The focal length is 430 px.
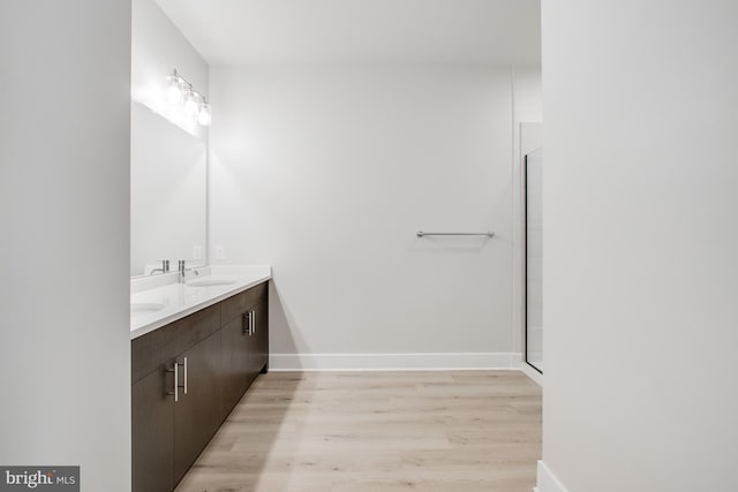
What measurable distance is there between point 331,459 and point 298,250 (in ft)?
5.79

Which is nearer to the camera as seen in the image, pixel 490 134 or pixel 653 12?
pixel 653 12

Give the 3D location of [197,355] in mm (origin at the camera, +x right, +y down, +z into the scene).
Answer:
(-764, 489, 1914)

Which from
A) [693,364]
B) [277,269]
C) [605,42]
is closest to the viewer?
[693,364]

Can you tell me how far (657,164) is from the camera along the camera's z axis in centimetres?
101

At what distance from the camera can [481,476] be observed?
1846 mm

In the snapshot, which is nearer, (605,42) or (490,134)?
(605,42)

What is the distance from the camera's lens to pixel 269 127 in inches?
134

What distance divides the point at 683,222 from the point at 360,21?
2.40m

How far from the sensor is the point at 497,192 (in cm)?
345

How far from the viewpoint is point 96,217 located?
0.79 m

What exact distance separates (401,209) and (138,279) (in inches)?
76.1

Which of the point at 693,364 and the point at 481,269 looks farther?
the point at 481,269

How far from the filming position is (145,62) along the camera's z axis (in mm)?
2428

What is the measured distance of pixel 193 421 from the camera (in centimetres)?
185

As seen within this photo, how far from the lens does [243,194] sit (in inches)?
134

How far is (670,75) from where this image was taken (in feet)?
3.18

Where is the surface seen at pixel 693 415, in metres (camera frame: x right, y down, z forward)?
(0.68, 0.35, 0.89)

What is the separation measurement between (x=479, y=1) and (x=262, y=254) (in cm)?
230

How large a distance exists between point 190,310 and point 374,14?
6.74ft

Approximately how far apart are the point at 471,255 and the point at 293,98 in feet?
6.22

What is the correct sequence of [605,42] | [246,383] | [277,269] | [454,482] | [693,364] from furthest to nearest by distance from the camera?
[277,269] > [246,383] > [454,482] > [605,42] > [693,364]

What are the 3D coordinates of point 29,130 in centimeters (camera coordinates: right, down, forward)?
(-50, -17, 63)
